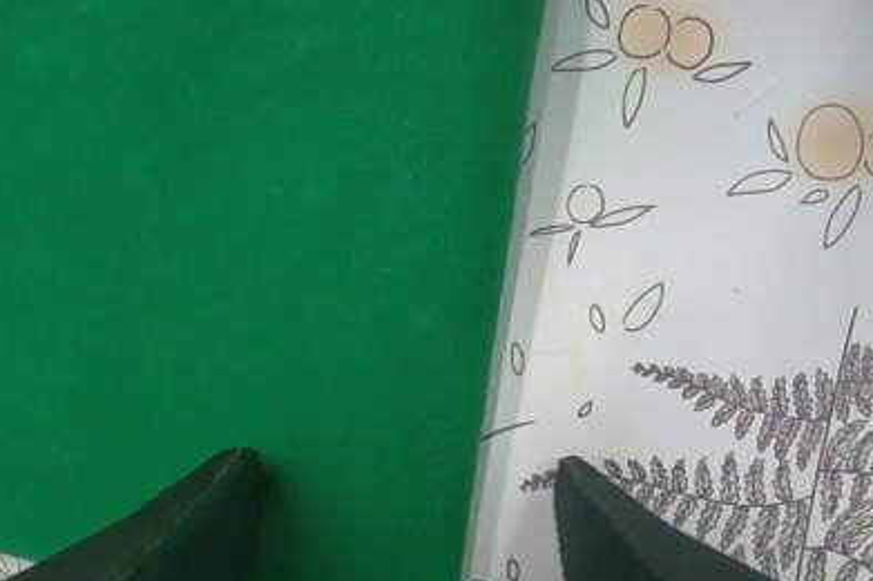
Only counting the approach direction, the green cloth near (117,128) is forward of the fingertip plane by 5 cm.
For the fingers to line up with the green cloth near (117,128), the hand should shift 5 cm left.
